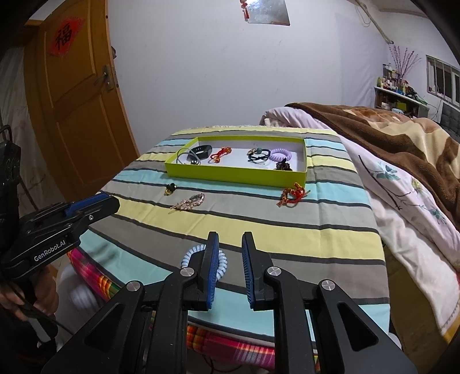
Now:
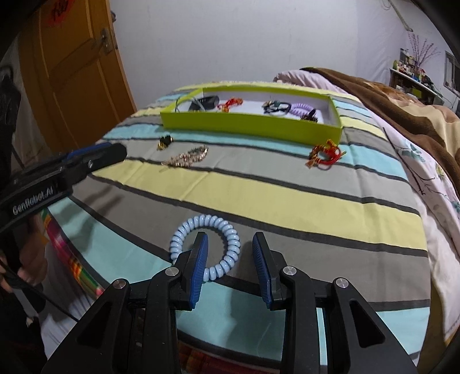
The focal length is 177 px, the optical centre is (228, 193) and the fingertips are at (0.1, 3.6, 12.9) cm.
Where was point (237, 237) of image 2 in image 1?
[225, 257]
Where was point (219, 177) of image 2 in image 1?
[213, 217]
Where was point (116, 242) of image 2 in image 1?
[140, 264]
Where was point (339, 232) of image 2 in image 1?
[298, 252]
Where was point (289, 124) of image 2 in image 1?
[265, 173]
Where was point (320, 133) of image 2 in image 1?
[289, 178]
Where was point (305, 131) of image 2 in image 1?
[278, 178]
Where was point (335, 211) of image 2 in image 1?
[296, 238]
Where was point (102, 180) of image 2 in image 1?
[121, 218]
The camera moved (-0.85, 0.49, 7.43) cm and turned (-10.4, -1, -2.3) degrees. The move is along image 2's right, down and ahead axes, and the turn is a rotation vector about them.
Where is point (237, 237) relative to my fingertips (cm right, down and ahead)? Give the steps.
Match in image 1: (225, 257)
Lens distortion: too large to triangulate
Estimated depth ≈ 12.7 cm
Right of the camera = (x − centre x) × depth ÷ focal length = (237 − 228) × 12.7 ÷ 177 = 0.6 cm
Down from the camera = (y − centre y) × depth ÷ focal length = (237 − 193) × 12.7 ÷ 177 = 3.2 cm
From the fingertips = (right, down, depth) − fingertips = (0.6, 3.2, 12.7) − (0.1, 3.6, 12.9) = (0.5, -0.4, -0.2) cm
Between the fingers? yes
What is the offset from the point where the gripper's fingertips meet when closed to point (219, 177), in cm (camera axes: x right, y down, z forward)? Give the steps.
Match in image 1: (213, 217)
Lens distortion: small
Corrected for the turn = (213, 217) rotated by (10.4, 1, 2.3) degrees = (216, 184)
Shift in y = 184 − 177 = 7 px, too small to triangulate
Estimated depth ≈ 18.4 cm
Right of the camera = (x − centre x) × depth ÷ focal length = (219 − 228) × 18.4 ÷ 177 = -0.9 cm
Down from the camera = (y − centre y) × depth ÷ focal length = (177 − 193) × 18.4 ÷ 177 = -1.7 cm
From the fingertips = (right, down, depth) − fingertips = (-0.9, -1.7, 18.4) − (0.1, 3.6, 12.9) = (-1.0, -5.3, 5.5) cm
Between the fingers? no
